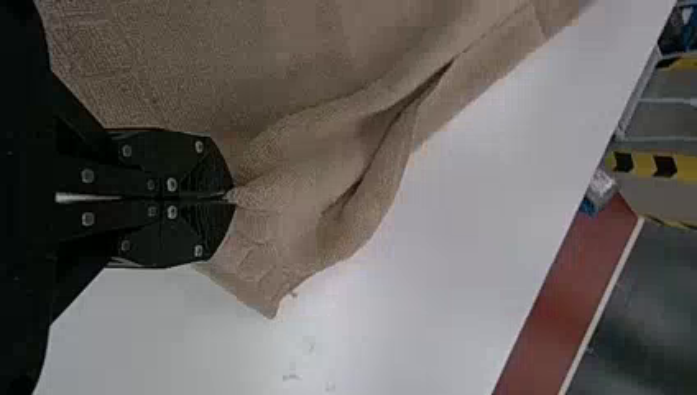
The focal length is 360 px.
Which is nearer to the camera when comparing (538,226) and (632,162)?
(538,226)

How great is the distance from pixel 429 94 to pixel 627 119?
224.2 cm

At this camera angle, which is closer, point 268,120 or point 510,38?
point 268,120

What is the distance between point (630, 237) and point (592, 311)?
611mm

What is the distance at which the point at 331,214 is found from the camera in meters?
0.301

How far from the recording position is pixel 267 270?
279 millimetres

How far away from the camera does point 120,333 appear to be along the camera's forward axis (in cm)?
24.1

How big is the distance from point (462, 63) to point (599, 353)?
126.06 inches

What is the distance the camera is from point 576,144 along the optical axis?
0.475 m

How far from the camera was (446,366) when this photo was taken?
1.388 ft

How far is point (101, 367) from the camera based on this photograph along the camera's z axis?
0.238 meters

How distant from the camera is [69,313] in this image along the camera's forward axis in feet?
0.741

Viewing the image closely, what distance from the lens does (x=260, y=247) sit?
27.0 cm

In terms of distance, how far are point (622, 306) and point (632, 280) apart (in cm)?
21.6

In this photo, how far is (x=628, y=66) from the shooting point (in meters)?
0.506

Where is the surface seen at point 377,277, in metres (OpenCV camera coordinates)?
(0.023, 0.078, 0.344)

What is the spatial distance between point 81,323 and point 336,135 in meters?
0.216

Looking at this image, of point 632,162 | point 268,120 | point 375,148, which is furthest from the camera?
point 632,162

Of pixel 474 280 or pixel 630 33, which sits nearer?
pixel 474 280

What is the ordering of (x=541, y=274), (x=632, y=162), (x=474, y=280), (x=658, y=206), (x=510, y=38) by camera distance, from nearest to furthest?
(x=510, y=38) < (x=474, y=280) < (x=541, y=274) < (x=632, y=162) < (x=658, y=206)

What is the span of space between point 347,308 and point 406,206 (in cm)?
11.1

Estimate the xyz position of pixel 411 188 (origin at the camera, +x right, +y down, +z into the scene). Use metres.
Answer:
(0.056, -0.007, 0.346)

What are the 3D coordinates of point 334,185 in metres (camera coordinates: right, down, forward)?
(-0.016, -0.009, 0.288)
